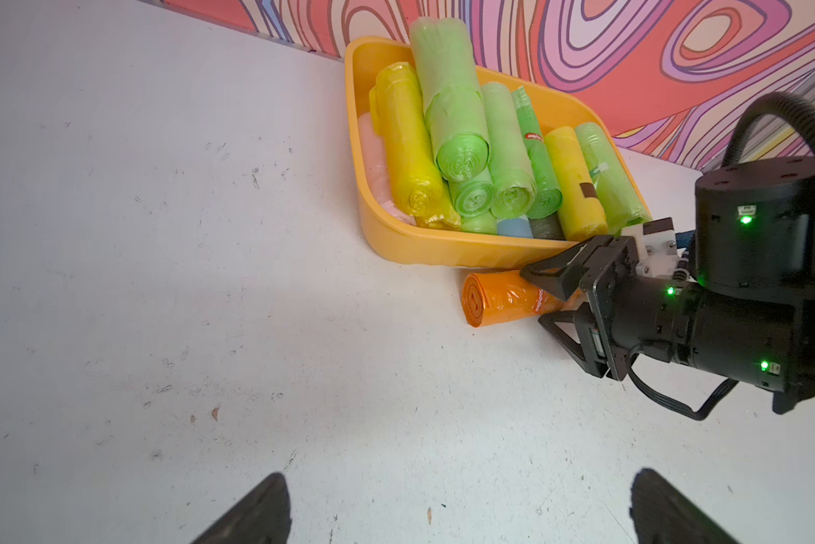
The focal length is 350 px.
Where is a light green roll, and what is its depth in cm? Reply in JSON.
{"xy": [512, 171], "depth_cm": 32.0}
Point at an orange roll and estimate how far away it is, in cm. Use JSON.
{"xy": [501, 298], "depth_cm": 31.2}
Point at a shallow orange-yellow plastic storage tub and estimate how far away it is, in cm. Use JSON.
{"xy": [405, 243], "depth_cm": 28.4}
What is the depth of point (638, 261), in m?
0.290
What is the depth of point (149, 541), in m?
0.195
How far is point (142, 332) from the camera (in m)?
0.237
